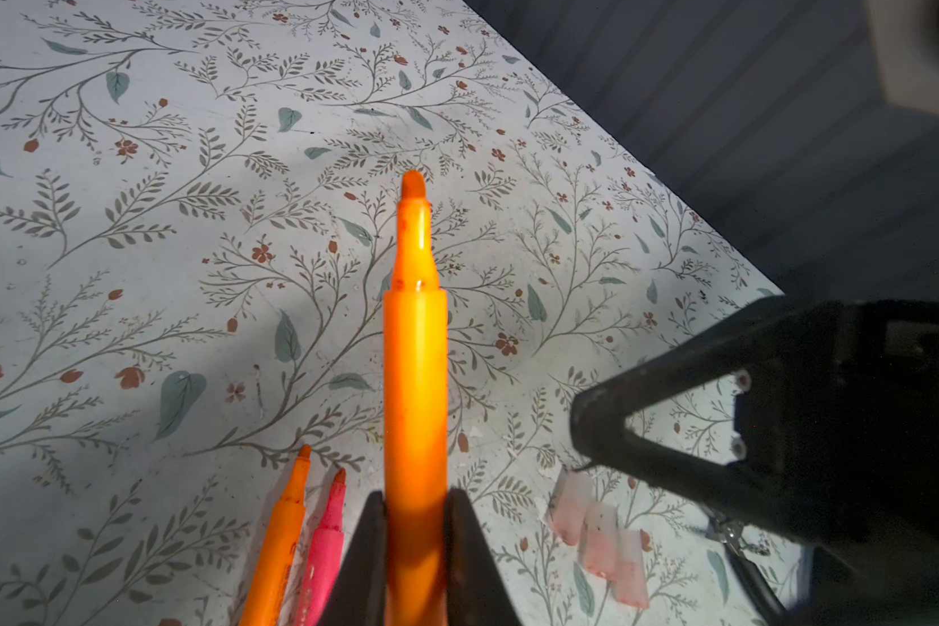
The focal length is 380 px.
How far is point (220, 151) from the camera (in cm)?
28.0
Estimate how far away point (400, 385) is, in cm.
8.5
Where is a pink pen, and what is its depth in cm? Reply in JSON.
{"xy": [325, 550], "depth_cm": 17.5}
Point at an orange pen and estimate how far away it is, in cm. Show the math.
Pixel: (416, 300)
Endpoints: (384, 402), (447, 402)
Size in pixels = 447 − 384 = 63 px
Real size ≈ 1.4 cm
Distance from the camera = focal length × real size / size in pixels = 380 × 1.4 / 63 = 8.4 cm
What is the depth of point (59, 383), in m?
0.181
